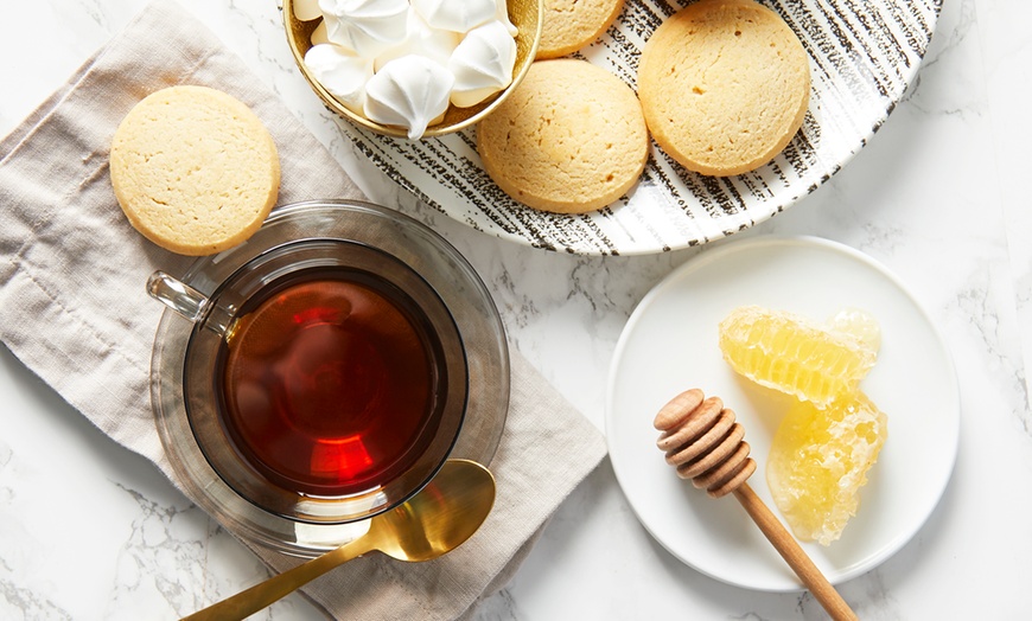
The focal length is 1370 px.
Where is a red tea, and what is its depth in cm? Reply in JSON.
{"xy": [330, 382], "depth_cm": 53.8}
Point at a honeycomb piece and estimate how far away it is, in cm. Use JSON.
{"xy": [794, 353], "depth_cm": 56.0}
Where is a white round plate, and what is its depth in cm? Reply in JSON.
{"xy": [696, 360], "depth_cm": 58.7}
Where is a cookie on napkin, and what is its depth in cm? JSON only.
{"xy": [195, 170], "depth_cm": 54.7}
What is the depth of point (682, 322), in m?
0.584
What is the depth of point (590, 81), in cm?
56.3
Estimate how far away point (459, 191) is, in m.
0.565
